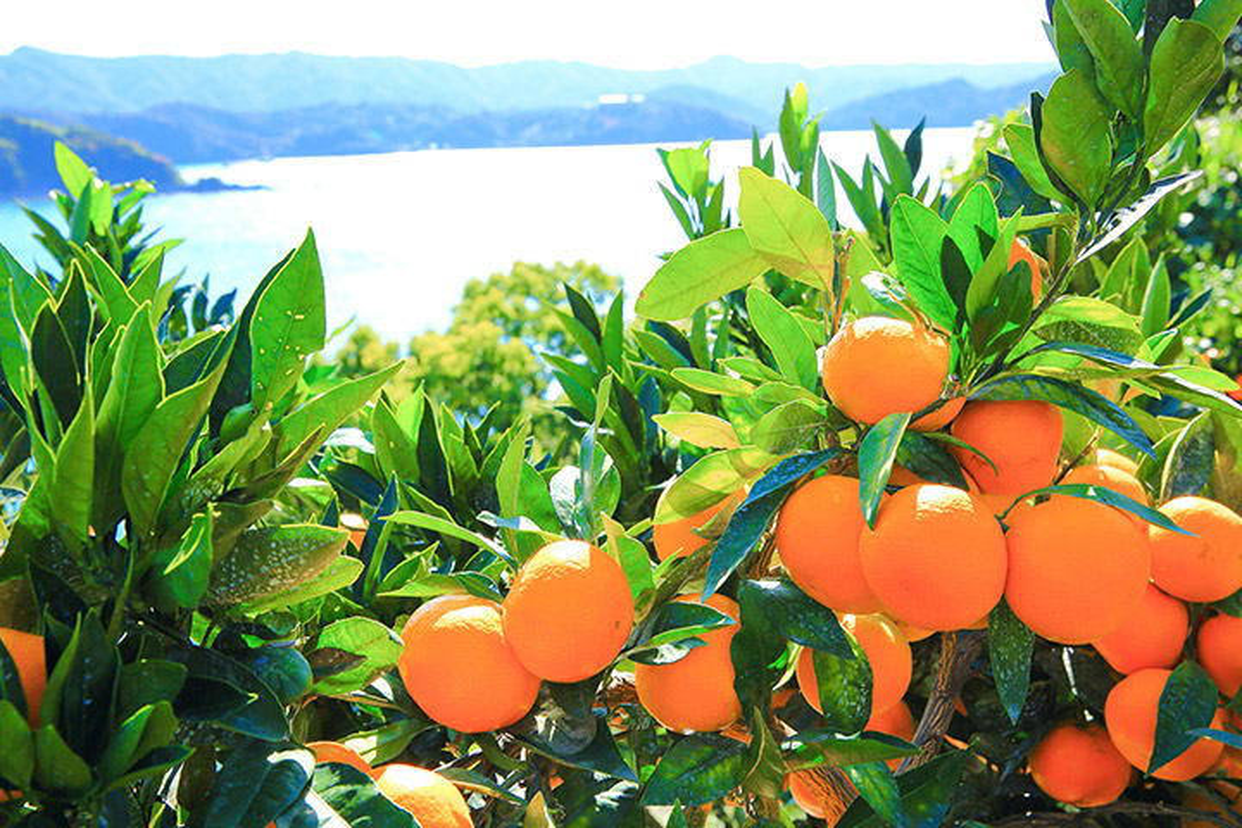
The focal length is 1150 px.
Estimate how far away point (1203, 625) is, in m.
0.722
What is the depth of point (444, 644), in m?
0.611
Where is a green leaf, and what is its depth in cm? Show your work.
Pixel: (287, 326)
Edge pixels: (261, 413), (313, 233)
Apparent size = sqrt((313 - 261)^2 + (413 - 233)^2) = 187 px
Real size ≈ 9.2 cm
Depth = focal length * real size / apparent size = 1150 * 9.2 / 187 = 56.6 cm
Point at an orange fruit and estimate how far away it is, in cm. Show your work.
Pixel: (1075, 568)
Edge pixels: (1075, 497), (1075, 642)
Apparent size = 642 - 497 = 145 px
Real size ≈ 7.3 cm
Depth = focal length * real size / apparent size = 1150 * 7.3 / 145 = 57.9 cm
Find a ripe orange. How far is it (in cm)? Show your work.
Pixel: (935, 558)
Edge pixels: (887, 502), (984, 614)
Apparent size = sqrt((984 - 887)^2 + (614 - 502)^2) = 148 px
Real size ≈ 7.1 cm
Depth = focal length * real size / apparent size = 1150 * 7.1 / 148 = 55.2 cm
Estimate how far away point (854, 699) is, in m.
0.606
